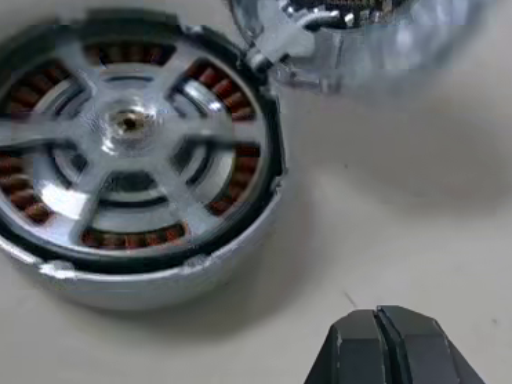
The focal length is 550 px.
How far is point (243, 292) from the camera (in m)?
0.17
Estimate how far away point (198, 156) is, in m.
0.16
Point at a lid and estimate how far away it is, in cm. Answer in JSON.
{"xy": [342, 13], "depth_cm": 14.7}
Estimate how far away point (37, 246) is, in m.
0.15
